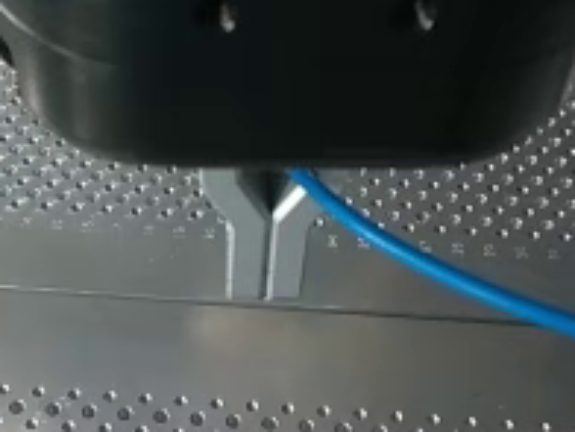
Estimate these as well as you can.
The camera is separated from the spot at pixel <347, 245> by 579mm.
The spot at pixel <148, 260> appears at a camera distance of 555mm.
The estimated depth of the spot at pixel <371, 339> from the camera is 532mm.
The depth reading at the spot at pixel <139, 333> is 518mm.
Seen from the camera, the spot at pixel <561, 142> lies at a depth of 663mm.
